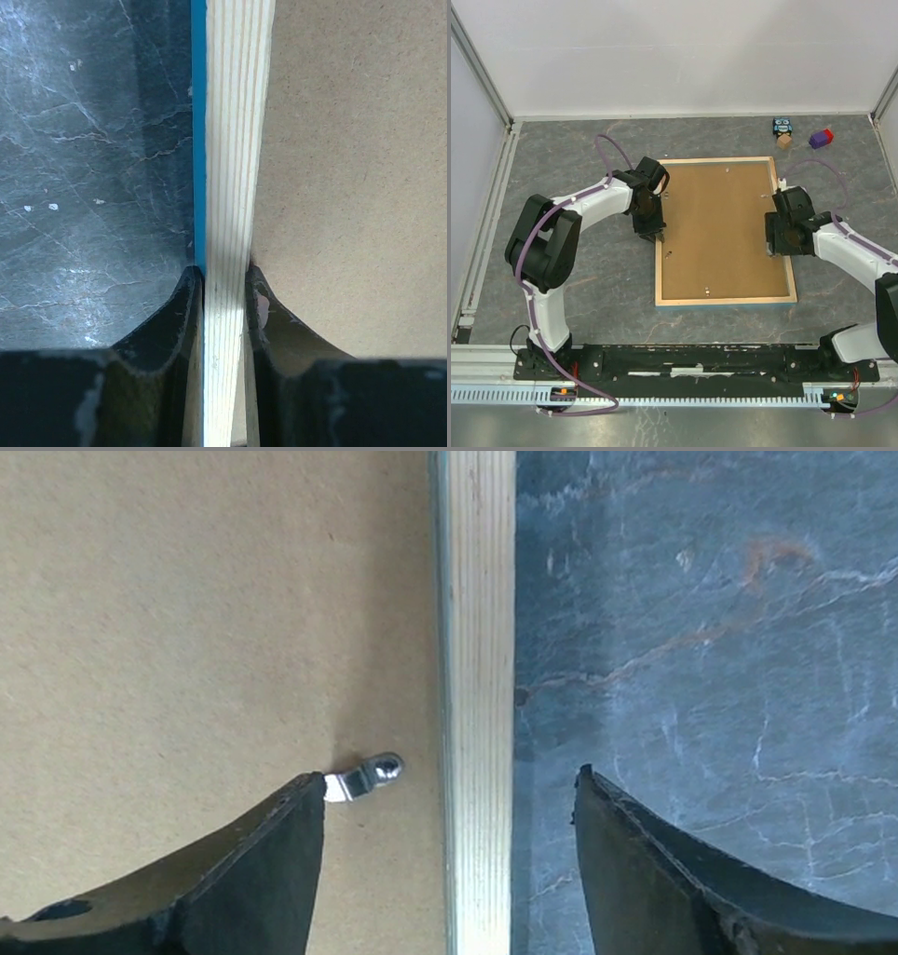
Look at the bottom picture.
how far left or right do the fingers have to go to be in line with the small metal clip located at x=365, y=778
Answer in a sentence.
Seen from the wrist camera, the small metal clip located at x=365, y=778 is offset from the fingertips by 2.1 centimetres left.
